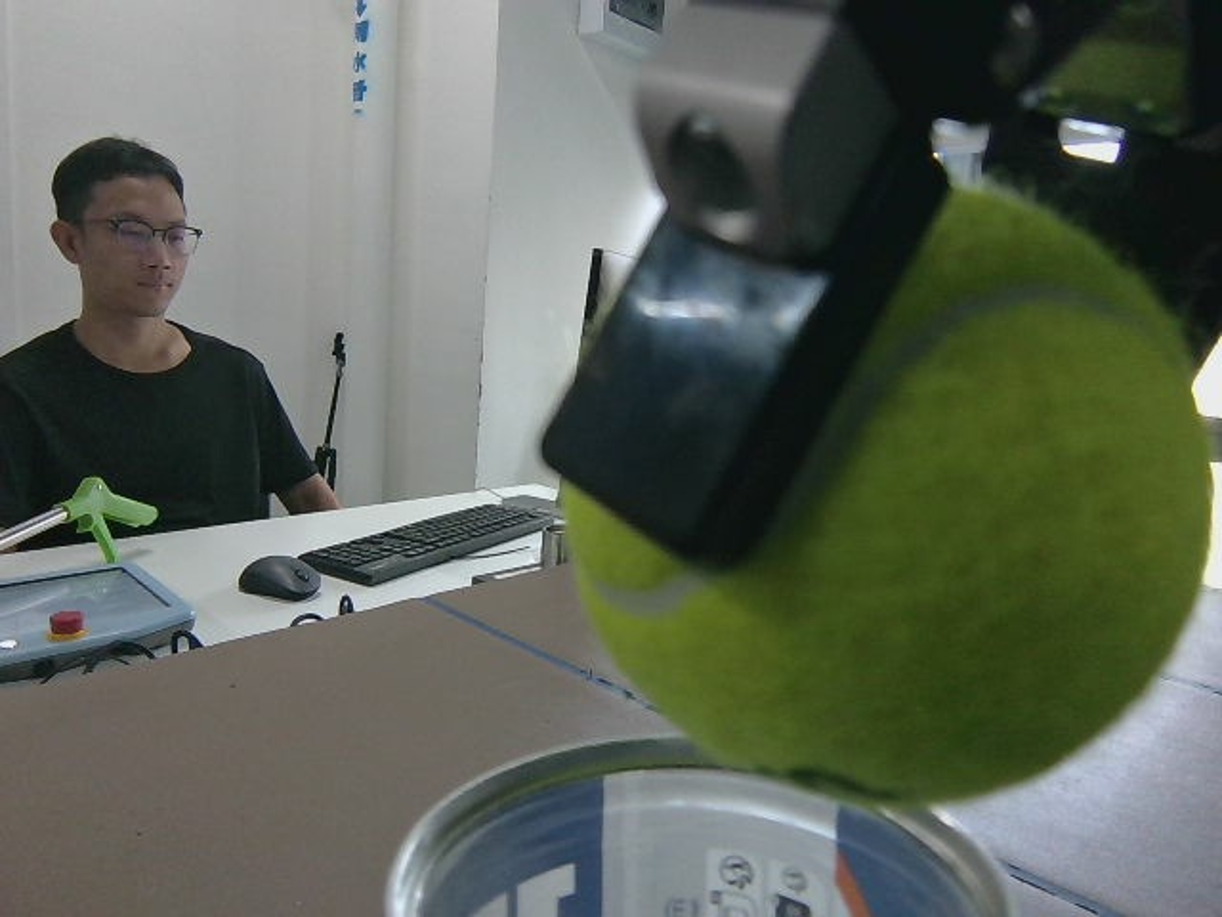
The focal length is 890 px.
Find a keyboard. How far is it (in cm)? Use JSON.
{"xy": [375, 558], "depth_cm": 122.6}
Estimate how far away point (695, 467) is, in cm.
7.1
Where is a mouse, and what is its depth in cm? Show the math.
Pixel: (287, 577)
Edge pixels: (239, 578), (319, 578)
Size in the image = 319 - 239 = 80 px
True size ≈ 9.6 cm
Depth = focal length × true size / size in the image = 890 × 9.6 / 80 = 106.8 cm
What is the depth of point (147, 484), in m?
1.42
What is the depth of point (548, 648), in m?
0.74
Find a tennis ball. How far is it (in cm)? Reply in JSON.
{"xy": [974, 577], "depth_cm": 7.2}
